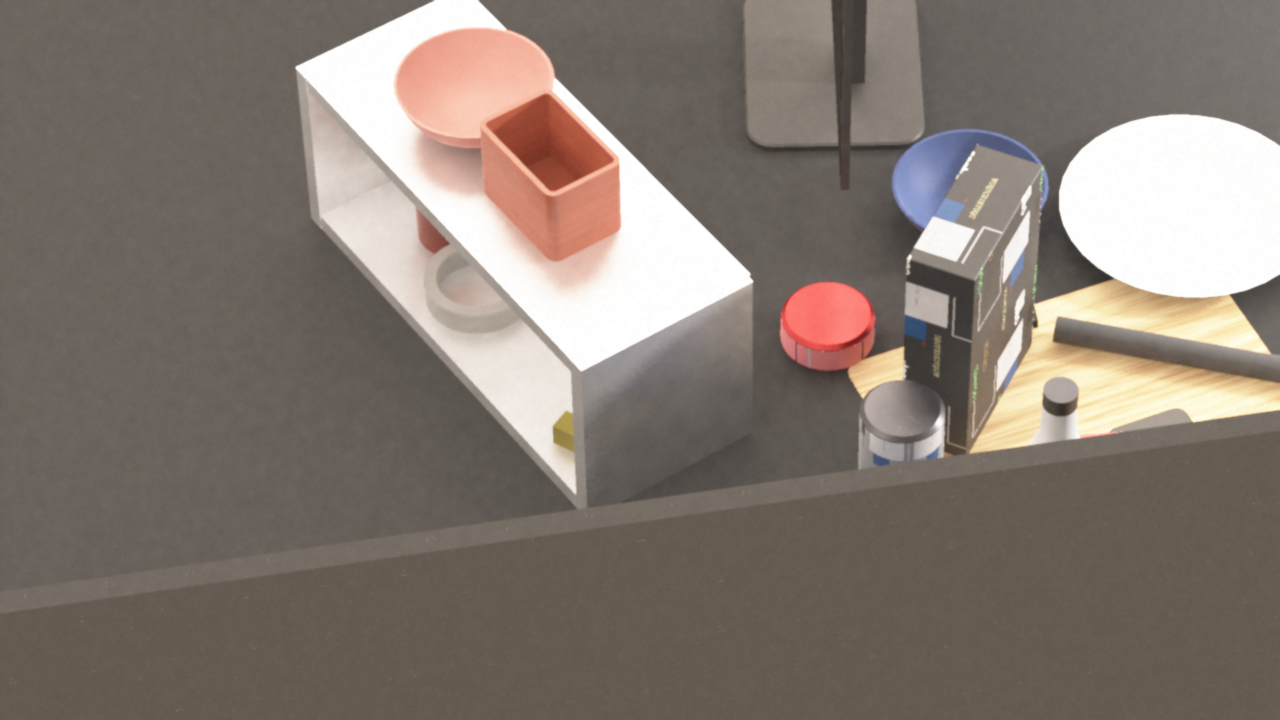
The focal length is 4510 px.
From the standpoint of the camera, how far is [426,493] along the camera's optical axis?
399.6 centimetres

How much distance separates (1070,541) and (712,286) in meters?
0.65

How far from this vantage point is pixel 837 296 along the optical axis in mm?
4100

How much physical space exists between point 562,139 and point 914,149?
16.25 inches

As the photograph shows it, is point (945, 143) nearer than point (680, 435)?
No

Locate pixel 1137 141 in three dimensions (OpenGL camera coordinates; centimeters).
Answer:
(47.0, 20.6, -425.6)

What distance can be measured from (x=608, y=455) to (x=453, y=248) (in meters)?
0.32

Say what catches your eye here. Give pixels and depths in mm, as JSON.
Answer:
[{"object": "box", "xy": [974, 291], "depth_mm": 3850}, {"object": "bin", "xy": [551, 175], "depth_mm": 3985}]

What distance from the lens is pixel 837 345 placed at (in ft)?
13.32

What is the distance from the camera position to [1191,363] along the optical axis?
4.07m

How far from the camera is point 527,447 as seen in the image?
4.02m

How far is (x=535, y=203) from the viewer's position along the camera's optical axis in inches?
153.03

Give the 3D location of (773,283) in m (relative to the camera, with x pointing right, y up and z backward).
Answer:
(0.123, 0.071, -4.163)

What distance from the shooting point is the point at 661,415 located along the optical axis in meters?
3.94

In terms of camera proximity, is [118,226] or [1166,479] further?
[118,226]

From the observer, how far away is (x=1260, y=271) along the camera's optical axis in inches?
162.84

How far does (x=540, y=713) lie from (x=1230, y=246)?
108.4cm
